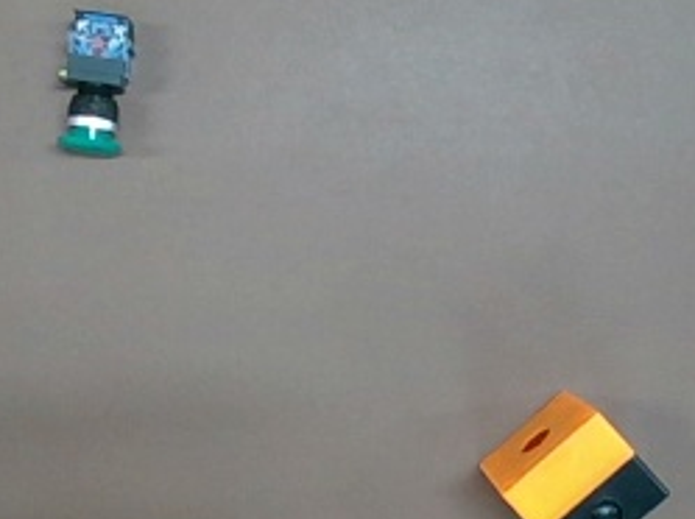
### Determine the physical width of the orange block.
Something like 2.8 in.

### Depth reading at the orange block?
The camera is 23.9 in from the orange block.

